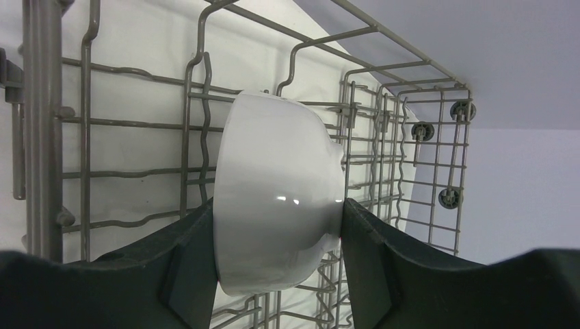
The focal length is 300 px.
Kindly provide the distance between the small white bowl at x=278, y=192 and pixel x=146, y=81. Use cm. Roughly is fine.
12 cm
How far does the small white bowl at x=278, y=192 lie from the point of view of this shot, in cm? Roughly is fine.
11 cm
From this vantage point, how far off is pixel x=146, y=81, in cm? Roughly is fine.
18 cm
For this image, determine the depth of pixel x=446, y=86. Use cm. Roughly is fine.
38 cm
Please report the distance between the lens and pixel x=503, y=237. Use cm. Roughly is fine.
46 cm
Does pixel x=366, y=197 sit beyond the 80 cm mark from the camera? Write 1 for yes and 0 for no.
0
